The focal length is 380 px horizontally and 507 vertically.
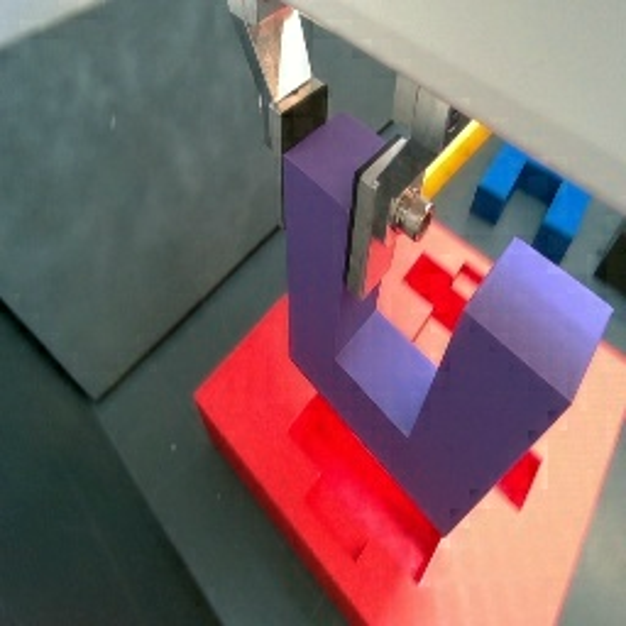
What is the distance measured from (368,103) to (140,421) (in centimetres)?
38.2

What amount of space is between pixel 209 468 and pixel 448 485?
0.199 metres

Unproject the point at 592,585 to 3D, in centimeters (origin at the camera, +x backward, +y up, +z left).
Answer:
(-26.0, -13.9, -19.7)

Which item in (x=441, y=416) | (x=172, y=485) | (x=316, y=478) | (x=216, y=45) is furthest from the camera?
(x=216, y=45)

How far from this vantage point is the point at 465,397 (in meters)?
0.126

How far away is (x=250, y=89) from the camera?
0.394 meters

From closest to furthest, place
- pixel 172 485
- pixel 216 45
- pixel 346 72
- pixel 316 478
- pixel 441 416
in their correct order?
1. pixel 441 416
2. pixel 316 478
3. pixel 172 485
4. pixel 216 45
5. pixel 346 72

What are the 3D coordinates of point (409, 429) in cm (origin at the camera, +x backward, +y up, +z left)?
(-17.0, -3.8, -4.6)

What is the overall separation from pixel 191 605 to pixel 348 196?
0.715ft

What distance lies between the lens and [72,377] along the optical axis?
33.2 cm

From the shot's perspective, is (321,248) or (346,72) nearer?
(321,248)

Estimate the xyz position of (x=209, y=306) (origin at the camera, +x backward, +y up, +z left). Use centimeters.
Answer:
(-37.4, 0.6, 9.4)

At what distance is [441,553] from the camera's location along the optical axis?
0.222 meters

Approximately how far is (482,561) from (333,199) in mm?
188

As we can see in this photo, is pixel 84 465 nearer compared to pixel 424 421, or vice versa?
pixel 424 421

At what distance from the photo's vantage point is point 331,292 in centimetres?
15.8

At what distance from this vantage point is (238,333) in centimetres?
36.0

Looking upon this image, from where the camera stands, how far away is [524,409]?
110mm

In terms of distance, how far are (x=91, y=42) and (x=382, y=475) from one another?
354mm

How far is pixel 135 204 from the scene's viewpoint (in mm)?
336

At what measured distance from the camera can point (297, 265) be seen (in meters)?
0.169

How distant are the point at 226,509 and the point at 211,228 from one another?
0.197 metres
